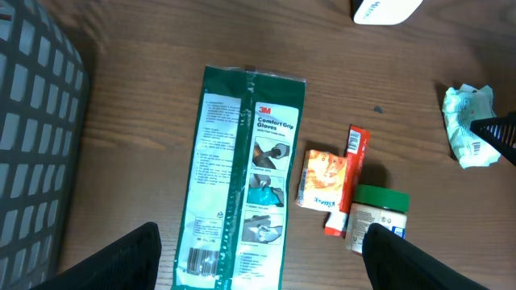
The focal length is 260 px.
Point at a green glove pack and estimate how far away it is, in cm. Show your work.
Location: (230, 253)
Endpoints: (189, 176), (287, 189)
Span in pixels = √((287 − 189)² + (189 − 176)²) = 99 px
Actual span ≈ 12.7 cm
Distance from the camera = focal length × actual span / span in pixels = 260 × 12.7 / 99 = 33.4 cm
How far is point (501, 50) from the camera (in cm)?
43.8
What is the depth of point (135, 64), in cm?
34.2
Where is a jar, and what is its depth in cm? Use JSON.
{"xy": [380, 204], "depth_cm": 30.9}
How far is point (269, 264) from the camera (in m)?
0.328
